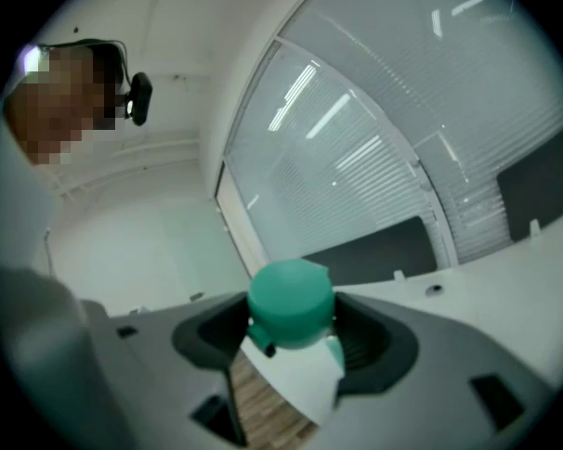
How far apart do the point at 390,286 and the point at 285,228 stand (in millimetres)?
737

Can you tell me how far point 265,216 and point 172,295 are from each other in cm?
169.2

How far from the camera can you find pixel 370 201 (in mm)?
534

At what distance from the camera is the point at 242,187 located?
4.475 ft

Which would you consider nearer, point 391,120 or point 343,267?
point 391,120

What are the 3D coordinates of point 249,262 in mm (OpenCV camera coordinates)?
(-554, 638, 2329)

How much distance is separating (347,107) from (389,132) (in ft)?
0.711

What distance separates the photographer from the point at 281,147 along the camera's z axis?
0.829 m

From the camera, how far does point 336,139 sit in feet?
1.832

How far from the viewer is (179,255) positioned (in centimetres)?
172.8

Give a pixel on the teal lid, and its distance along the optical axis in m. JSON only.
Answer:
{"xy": [288, 303], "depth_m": 0.073}

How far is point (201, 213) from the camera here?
2102 mm

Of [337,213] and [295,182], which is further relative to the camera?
[295,182]

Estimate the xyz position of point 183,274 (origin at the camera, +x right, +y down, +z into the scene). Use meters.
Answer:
(-1.358, 0.674, 1.659)

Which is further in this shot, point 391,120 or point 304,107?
point 304,107

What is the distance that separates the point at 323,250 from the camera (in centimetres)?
74.9

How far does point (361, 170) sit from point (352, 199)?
141 millimetres

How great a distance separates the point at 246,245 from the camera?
2.418 m
